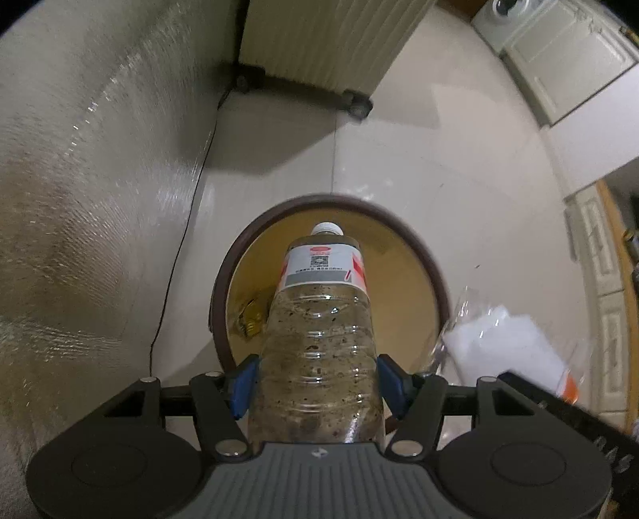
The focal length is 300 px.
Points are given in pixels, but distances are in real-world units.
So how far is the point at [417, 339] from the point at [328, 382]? ~25.3 centimetres.
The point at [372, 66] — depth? ~52.6 centimetres.
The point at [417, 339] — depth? ~33.8 centimetres.
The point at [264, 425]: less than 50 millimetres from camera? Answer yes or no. No.
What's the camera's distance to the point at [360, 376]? ~11.7 centimetres.
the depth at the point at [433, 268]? ~31.3 centimetres.
